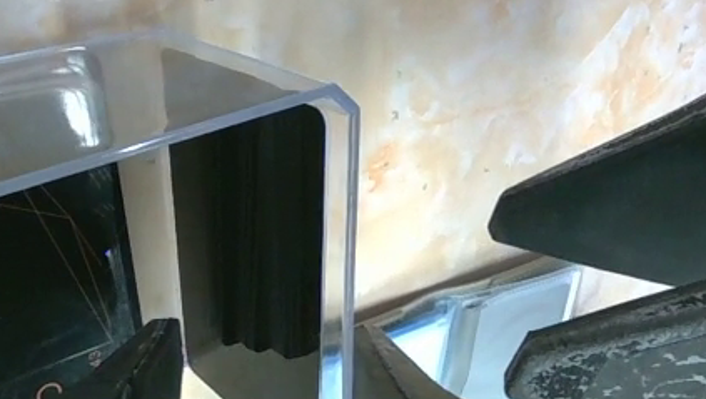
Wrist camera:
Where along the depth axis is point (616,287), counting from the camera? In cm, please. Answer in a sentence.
From the look of it, point (616,287) is 35.1 cm from the camera.

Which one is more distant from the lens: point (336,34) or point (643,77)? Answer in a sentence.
Depth comparison of point (336,34) and point (643,77): the farther is point (643,77).

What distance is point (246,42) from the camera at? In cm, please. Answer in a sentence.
The distance from the camera to point (246,42) is 17.4 cm.

